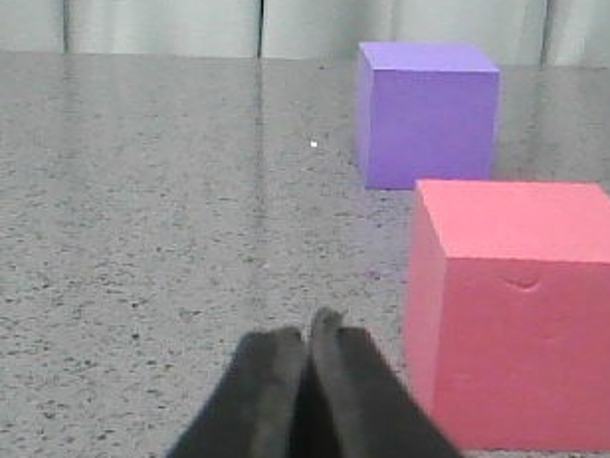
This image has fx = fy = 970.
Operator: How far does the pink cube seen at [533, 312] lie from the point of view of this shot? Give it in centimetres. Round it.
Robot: 26 centimetres.
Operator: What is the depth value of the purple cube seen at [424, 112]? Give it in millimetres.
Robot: 455 millimetres.
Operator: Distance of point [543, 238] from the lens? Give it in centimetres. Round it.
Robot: 27 centimetres.
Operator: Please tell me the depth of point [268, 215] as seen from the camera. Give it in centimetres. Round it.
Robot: 44 centimetres.
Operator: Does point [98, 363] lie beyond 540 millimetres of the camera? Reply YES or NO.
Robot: NO.
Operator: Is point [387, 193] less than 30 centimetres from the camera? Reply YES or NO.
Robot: NO.
